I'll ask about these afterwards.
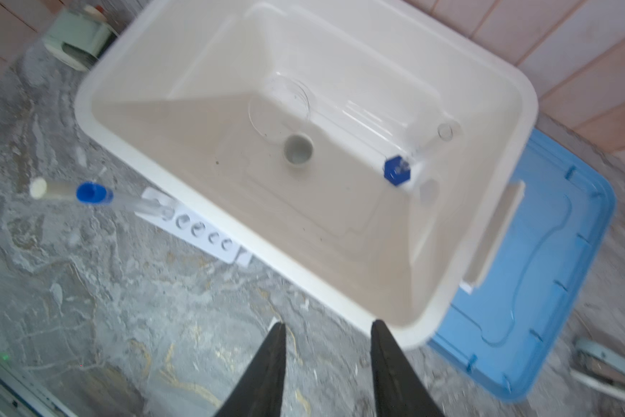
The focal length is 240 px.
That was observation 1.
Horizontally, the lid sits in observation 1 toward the right.
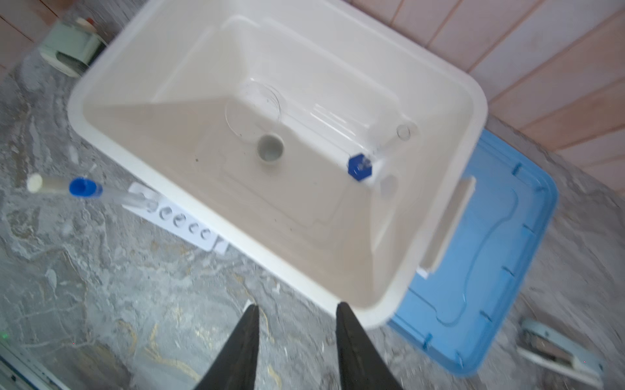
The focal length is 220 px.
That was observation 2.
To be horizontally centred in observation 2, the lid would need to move left.
